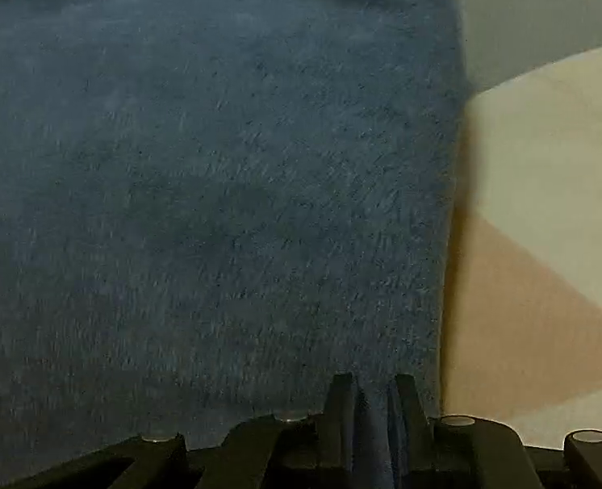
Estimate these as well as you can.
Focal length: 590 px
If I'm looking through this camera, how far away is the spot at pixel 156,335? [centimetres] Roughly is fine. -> Roughly 15 centimetres.
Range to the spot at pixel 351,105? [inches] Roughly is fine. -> Roughly 7 inches.
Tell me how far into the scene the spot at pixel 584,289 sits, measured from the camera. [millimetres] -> Roughly 179 millimetres.
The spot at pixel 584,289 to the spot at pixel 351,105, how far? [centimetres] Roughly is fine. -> Roughly 10 centimetres.
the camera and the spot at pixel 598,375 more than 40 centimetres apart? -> No.
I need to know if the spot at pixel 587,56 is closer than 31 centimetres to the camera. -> Yes.
